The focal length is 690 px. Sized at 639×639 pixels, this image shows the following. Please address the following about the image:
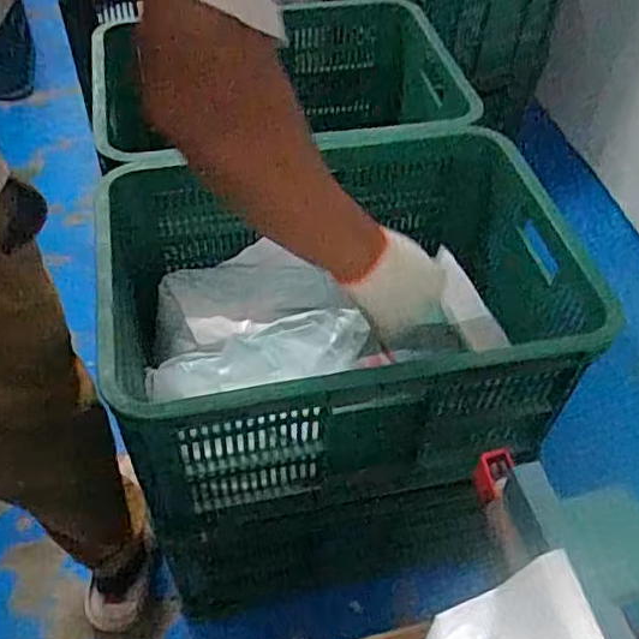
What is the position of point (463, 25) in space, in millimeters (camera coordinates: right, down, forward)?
(320, -656, 1512)

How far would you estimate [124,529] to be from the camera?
0.898m

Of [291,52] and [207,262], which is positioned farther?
[291,52]

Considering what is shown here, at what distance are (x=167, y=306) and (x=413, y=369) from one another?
395 millimetres

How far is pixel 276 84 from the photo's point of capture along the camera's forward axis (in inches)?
47.15

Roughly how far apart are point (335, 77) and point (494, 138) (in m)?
0.387

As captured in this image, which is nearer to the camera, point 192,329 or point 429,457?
point 429,457

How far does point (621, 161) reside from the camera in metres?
1.661

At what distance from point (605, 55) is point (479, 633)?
153.6cm

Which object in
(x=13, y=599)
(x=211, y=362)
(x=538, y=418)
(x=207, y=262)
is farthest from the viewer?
(x=13, y=599)

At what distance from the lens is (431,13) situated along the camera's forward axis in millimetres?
1477

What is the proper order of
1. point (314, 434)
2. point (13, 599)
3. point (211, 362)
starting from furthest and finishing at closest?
point (13, 599)
point (211, 362)
point (314, 434)

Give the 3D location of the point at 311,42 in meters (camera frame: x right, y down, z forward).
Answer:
(-0.013, -0.469, 1.142)

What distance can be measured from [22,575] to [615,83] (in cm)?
160.1

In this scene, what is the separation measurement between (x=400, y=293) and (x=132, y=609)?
66.9 centimetres

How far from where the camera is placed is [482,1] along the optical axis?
1479 millimetres

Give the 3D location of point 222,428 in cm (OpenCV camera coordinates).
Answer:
(-9.2, 10.2, 65.3)

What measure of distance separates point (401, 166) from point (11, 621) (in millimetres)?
896

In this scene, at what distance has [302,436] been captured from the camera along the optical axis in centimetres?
70.1

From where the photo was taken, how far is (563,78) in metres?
1.611

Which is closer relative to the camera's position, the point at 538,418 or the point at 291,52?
the point at 538,418

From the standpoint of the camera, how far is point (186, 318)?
0.887 metres

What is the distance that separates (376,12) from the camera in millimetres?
1159
